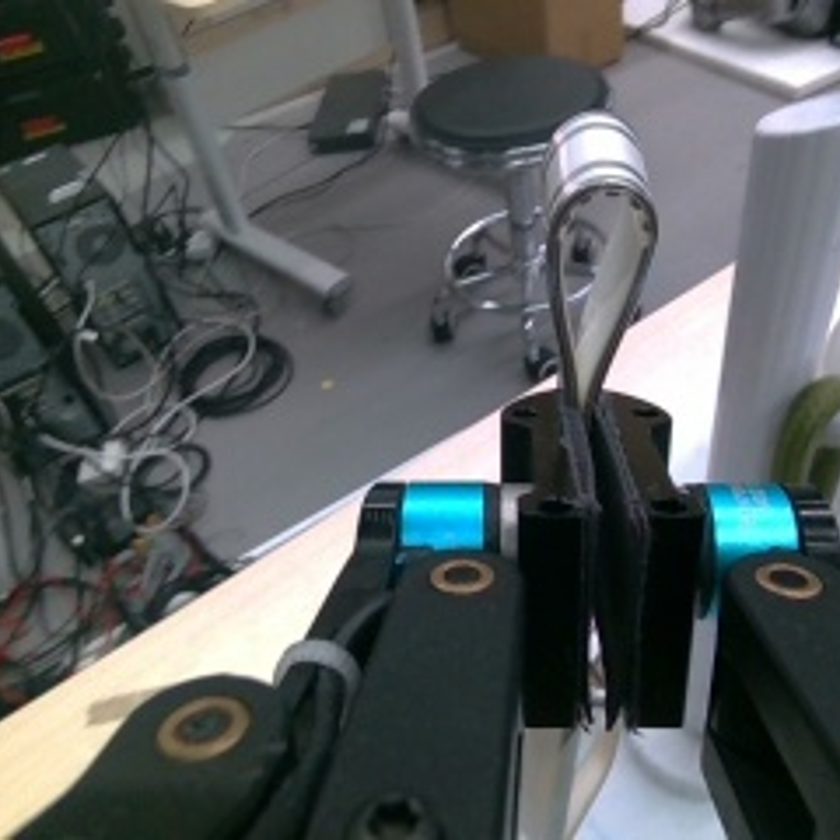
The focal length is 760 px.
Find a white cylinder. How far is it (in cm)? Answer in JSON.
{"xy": [817, 134], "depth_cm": 12.2}
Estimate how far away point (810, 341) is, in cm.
15.3
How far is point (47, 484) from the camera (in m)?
1.317
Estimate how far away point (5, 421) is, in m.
1.281
